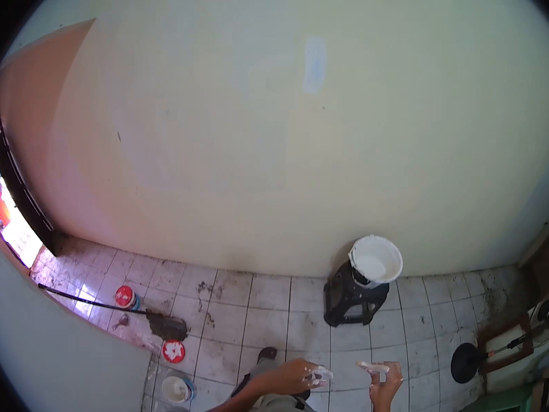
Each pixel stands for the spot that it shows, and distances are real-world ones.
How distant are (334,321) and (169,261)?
59.02 inches

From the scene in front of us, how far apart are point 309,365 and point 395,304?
1.482 m

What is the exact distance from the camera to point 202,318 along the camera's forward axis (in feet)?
4.465

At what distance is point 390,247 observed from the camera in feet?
3.313

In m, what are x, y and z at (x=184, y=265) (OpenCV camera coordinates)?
(-0.807, 0.525, 1.707)

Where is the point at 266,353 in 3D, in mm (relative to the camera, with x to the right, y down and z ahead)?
(-65, 964, 1135)

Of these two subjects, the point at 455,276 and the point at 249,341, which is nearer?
the point at 249,341

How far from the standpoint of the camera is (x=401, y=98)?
1825mm

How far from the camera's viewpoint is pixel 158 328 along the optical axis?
124.3cm

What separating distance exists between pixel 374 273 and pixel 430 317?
971 millimetres

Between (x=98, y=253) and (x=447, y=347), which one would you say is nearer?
(x=447, y=347)

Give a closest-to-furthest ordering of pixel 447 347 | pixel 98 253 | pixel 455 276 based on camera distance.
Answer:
pixel 447 347, pixel 455 276, pixel 98 253

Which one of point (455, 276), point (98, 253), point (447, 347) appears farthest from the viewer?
point (98, 253)

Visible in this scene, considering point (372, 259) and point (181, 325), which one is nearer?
point (372, 259)

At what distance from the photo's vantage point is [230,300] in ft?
4.890

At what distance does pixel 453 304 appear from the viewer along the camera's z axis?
1.196 meters

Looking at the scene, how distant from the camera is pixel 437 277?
4.798 ft

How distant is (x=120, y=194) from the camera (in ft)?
3.924

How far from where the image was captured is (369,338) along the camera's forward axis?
119.7cm

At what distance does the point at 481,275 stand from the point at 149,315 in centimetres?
307.5

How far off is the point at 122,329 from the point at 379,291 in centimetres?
204.8

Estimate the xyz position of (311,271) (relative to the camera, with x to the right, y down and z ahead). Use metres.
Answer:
(0.275, 0.491, 1.504)

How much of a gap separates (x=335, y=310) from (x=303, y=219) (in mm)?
649
